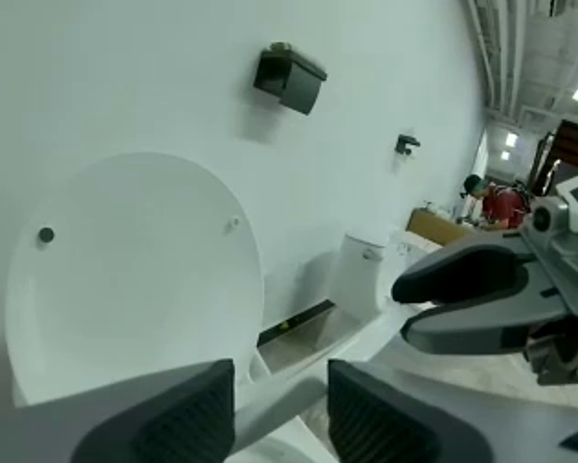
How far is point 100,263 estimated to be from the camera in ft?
0.923

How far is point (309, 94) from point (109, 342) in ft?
2.342

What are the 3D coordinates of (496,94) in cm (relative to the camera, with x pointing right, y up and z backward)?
(295.1, 192.6, -317.2)

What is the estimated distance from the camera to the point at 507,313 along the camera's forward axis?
0.446 ft

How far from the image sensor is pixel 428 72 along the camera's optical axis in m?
1.506

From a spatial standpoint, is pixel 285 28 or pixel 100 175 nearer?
pixel 100 175

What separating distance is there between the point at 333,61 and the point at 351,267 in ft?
2.514

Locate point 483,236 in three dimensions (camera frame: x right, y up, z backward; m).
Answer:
(0.164, -0.004, -0.208)

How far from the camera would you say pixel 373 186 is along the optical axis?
146.4 centimetres

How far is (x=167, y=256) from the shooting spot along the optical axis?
1.154 feet

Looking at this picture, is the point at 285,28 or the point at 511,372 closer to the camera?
the point at 285,28

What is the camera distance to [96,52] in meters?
0.390

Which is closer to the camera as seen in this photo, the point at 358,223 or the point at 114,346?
the point at 114,346

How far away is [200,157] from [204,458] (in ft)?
2.181

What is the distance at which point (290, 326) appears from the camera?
1381mm

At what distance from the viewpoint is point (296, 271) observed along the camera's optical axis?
1.199 m

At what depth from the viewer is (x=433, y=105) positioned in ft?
5.856

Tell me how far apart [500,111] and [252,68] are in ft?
16.048

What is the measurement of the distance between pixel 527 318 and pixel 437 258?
0.087 metres

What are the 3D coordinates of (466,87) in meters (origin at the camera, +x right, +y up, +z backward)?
(1.835, 1.471, -2.380)

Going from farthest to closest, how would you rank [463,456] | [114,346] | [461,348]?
1. [114,346]
2. [461,348]
3. [463,456]

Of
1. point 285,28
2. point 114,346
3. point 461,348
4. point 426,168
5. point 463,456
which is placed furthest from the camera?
point 426,168

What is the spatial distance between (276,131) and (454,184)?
135.43 inches
